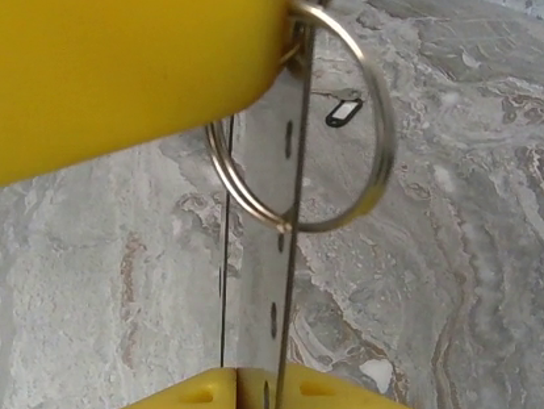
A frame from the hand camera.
Operator: From where this photo was taken, how far away is point (434,230)? Answer in inches. Answer in JSON.
Robot: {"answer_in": 15.4}
Operator: Let me check the distance from point (421,338) to point (113,144). Answer in inches. Answer in JSON.
Robot: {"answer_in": 12.6}
Operator: In this image, which is closer: point (528,387) or point (323,79)? Answer in JSON.
Robot: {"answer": "point (528,387)"}
Operator: Estimate the camera's range to point (421,338). Answer in inches. Answer in JSON.
Robot: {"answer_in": 13.1}
Operator: Taking point (113,144) as the closer one, how much farther is point (172,366)? Answer in inches. Answer in JSON.
Robot: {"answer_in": 11.6}
Operator: how far away is point (87,396) from the camera in this shot
Answer in inches. Answer in JSON.
Robot: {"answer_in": 13.2}
